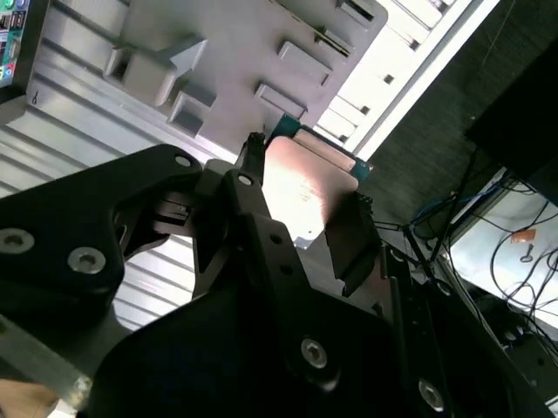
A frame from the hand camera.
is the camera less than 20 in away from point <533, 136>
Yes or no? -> No.
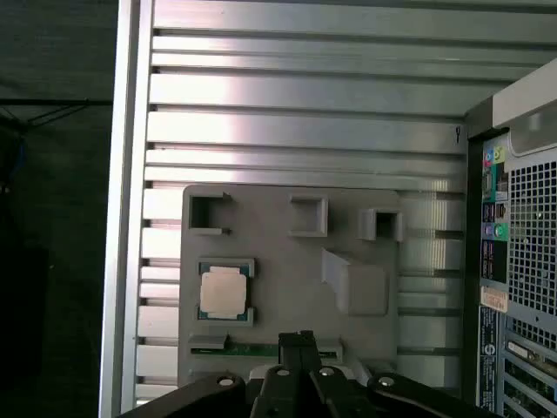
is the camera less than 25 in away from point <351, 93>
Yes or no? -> Yes.
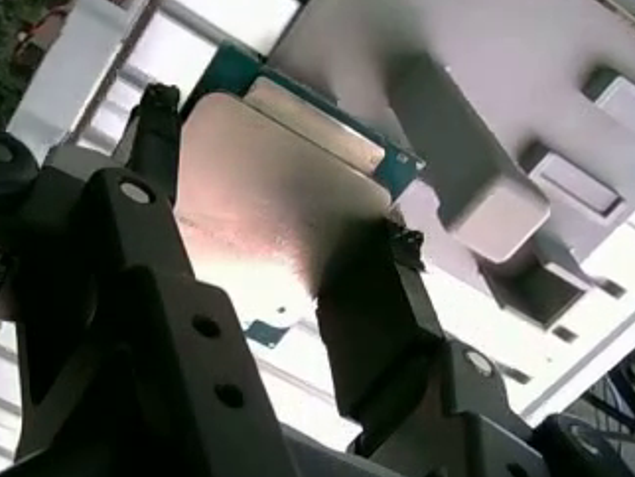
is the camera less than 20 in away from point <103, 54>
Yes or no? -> Yes.
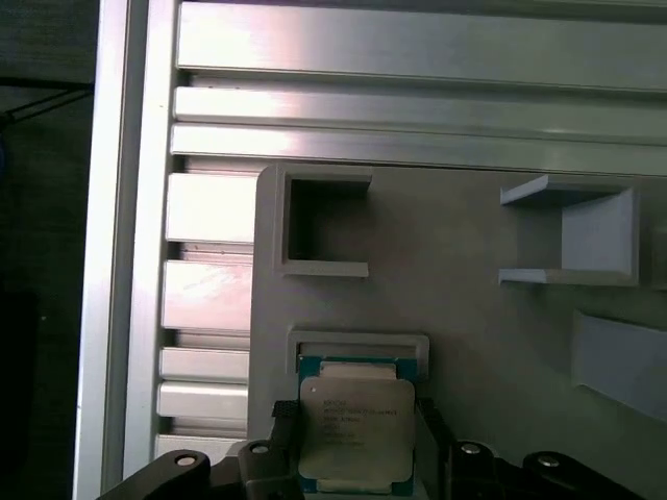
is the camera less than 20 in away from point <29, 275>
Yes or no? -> No.
